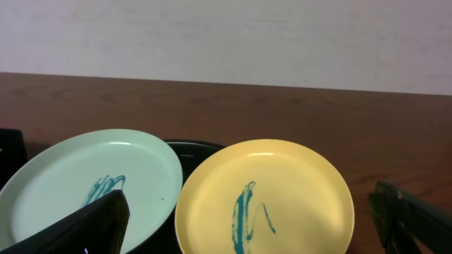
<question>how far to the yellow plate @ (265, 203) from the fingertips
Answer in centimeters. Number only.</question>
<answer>19.4</answer>
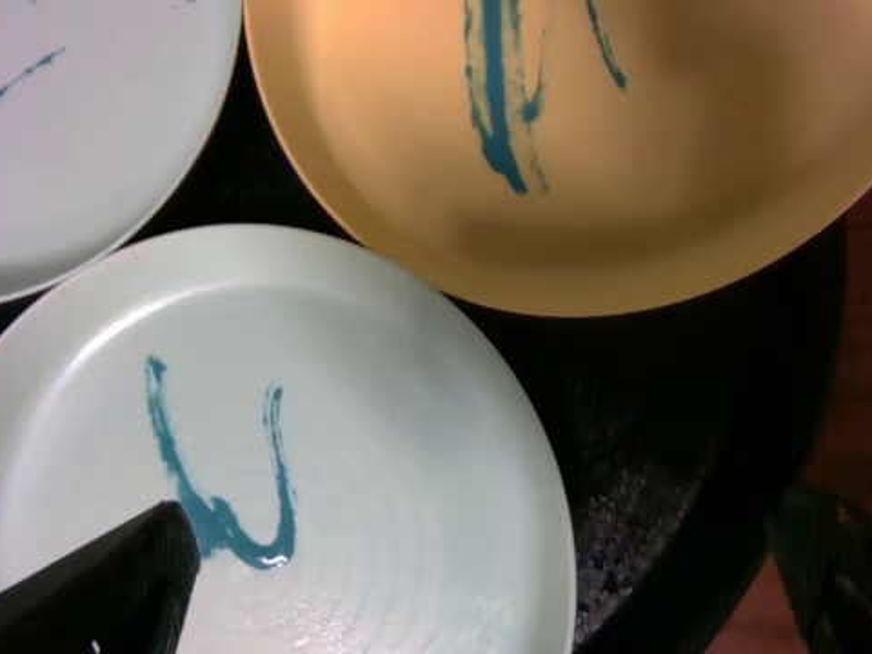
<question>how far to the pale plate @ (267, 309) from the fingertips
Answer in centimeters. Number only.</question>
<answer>10.8</answer>
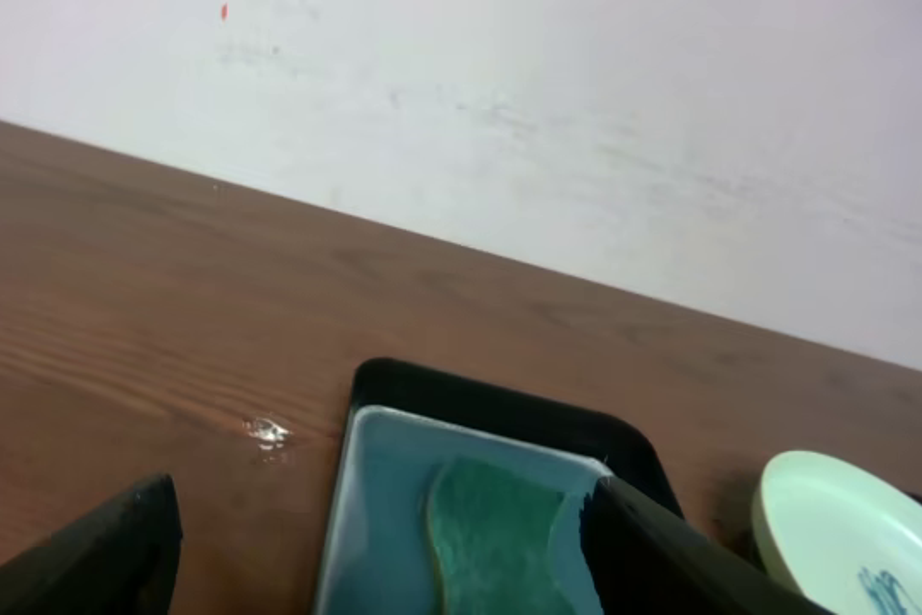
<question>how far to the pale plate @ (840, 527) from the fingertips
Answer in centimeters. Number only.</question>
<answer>39.6</answer>
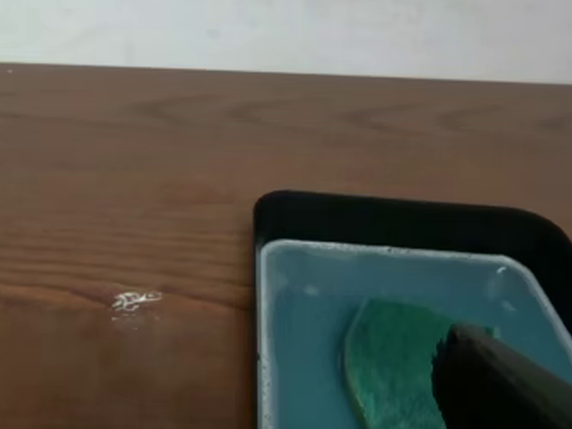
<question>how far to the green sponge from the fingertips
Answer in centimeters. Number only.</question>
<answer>20.1</answer>
